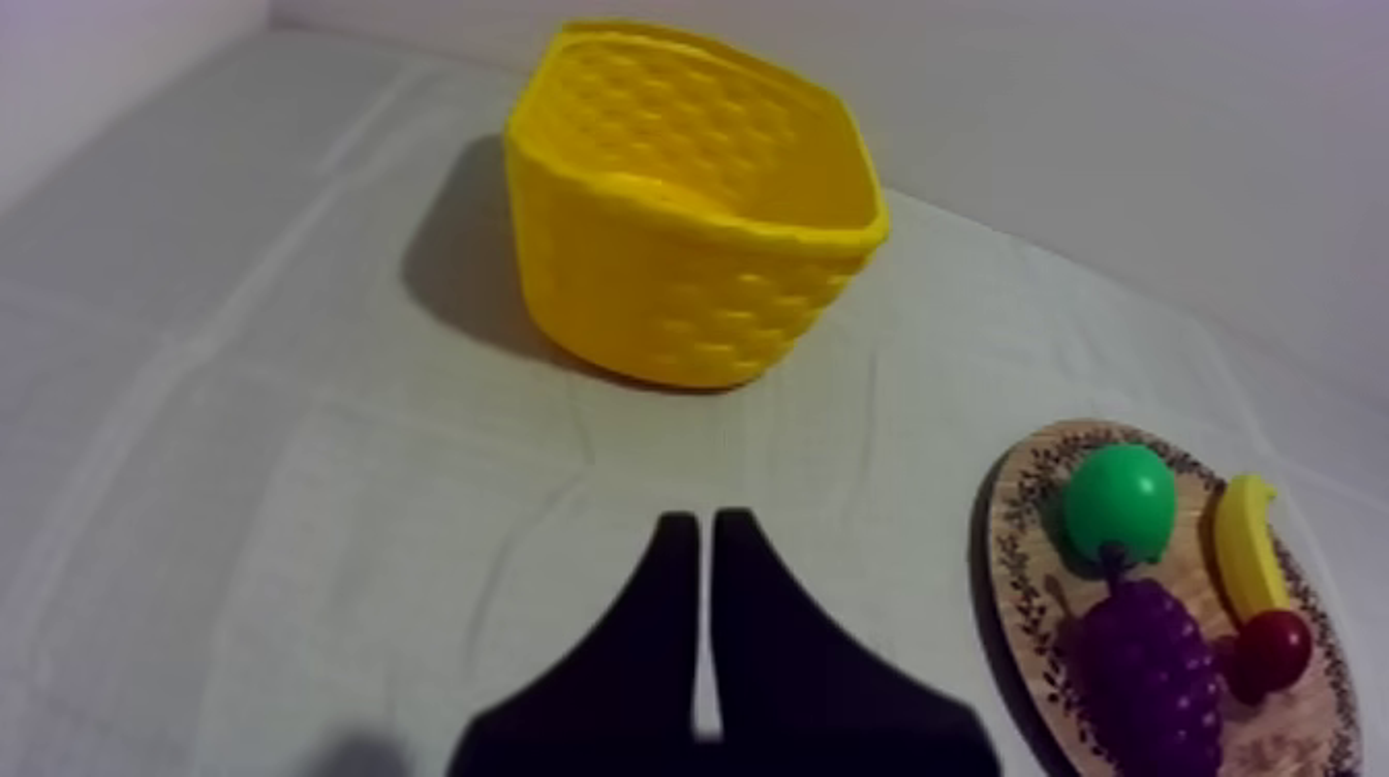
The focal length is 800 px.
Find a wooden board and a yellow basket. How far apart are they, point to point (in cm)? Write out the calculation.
Wooden board: at (1290, 738), depth ≈ 34.8 cm
Yellow basket: at (668, 271), depth ≈ 35.0 cm
Difference in the image plane ≈ 45.4 cm
Depth difference = 35.0 - 34.8 = 0.2 cm
Straight-line distance = √(difference in the image plane² + depth difference²) = √(45.4² + 0.2²) = 45.4 cm
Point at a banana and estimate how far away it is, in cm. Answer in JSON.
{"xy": [1251, 573], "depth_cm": 40.7}
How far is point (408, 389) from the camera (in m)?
0.370
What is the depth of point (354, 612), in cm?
27.9
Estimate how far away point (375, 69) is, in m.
0.593
